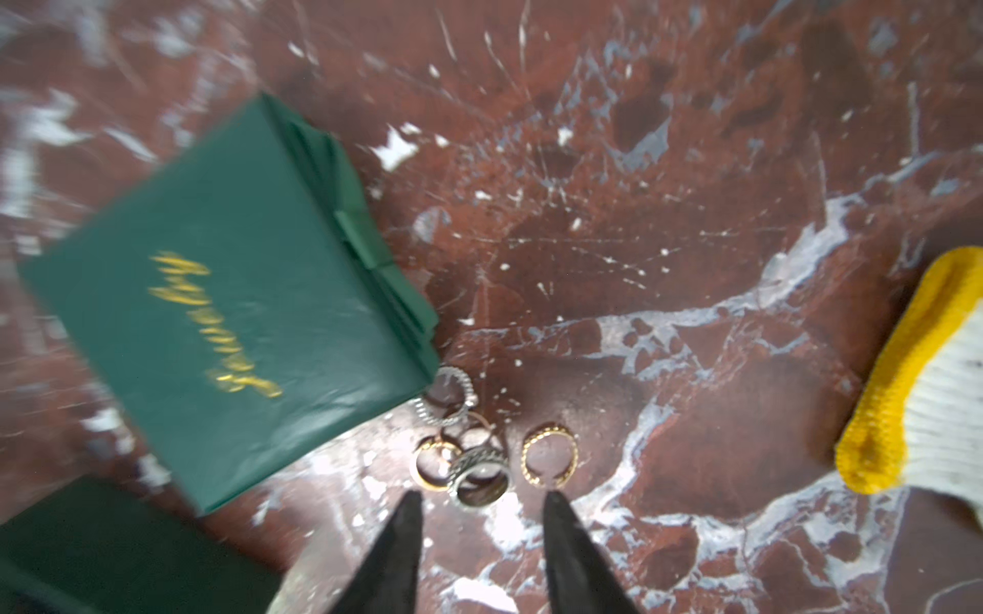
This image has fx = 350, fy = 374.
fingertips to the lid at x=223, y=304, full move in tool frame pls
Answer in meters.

left by 0.070, up by 0.047, forward by 0.021

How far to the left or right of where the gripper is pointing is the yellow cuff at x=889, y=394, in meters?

right by 0.130

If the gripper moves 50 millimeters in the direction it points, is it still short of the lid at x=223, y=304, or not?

nope

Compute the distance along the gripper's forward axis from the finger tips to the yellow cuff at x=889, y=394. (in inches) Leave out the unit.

1.0

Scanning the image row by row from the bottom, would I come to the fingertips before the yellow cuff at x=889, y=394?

yep

